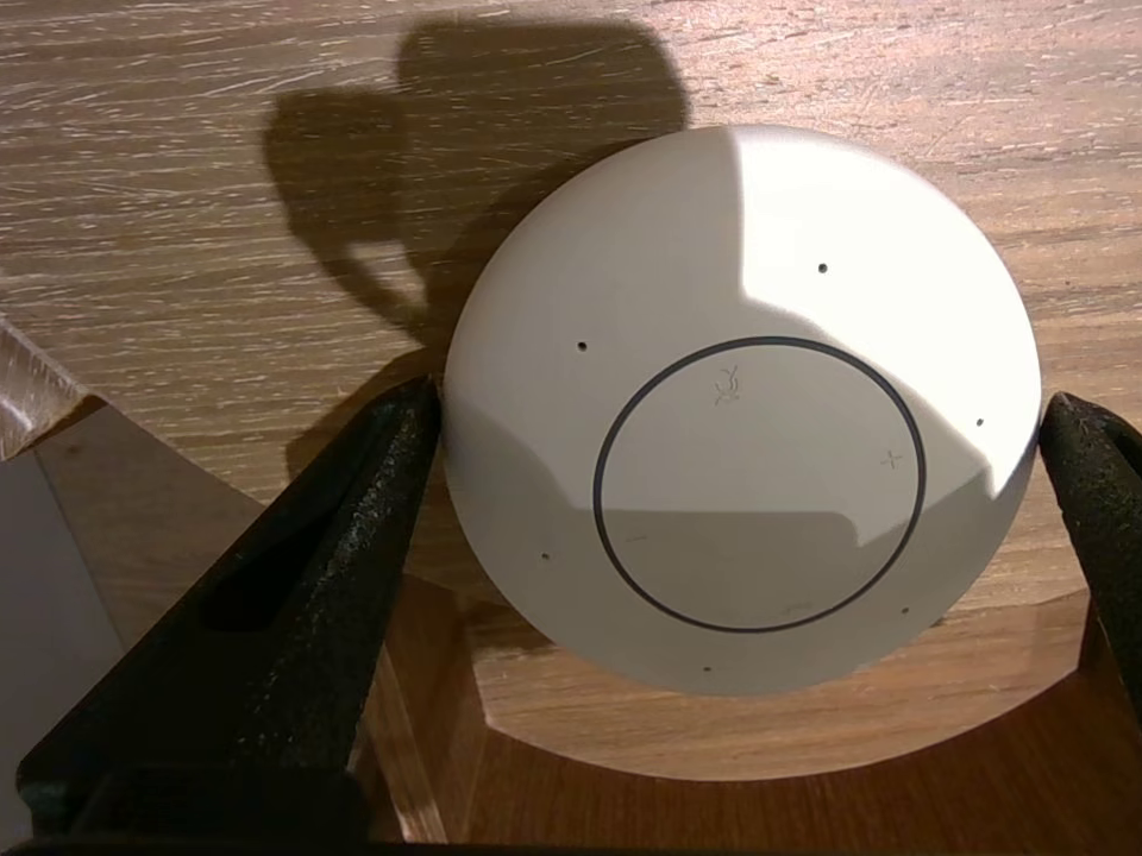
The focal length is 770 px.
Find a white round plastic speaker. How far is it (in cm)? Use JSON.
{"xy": [741, 382], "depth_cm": 10.6}
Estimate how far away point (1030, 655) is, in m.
0.283
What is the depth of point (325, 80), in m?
0.120
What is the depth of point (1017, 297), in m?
0.112
